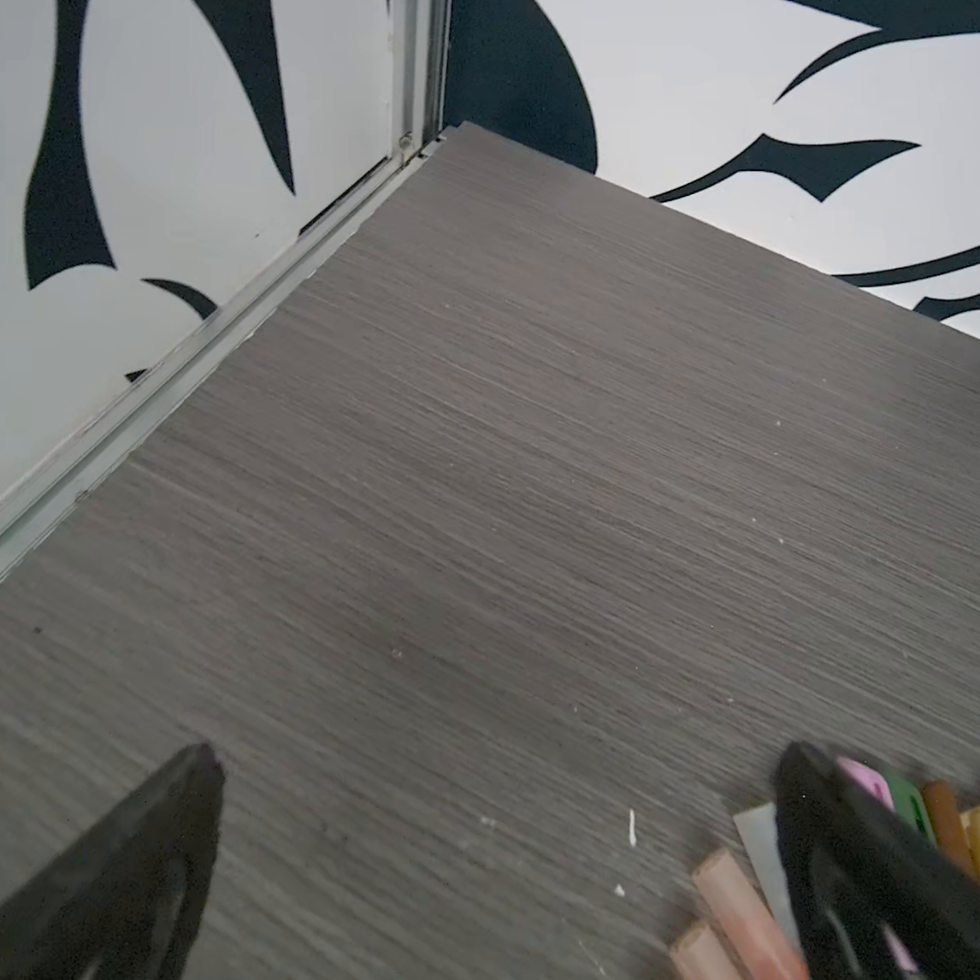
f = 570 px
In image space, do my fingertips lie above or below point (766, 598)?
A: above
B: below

B

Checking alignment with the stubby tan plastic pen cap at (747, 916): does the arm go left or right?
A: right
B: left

A

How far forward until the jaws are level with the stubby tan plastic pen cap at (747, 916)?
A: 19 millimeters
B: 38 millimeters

B

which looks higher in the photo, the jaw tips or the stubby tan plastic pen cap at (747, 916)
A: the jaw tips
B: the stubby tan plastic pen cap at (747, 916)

A

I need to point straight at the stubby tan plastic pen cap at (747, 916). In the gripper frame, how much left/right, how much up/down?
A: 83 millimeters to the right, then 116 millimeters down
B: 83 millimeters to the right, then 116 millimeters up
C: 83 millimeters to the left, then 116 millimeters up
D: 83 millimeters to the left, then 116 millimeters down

A

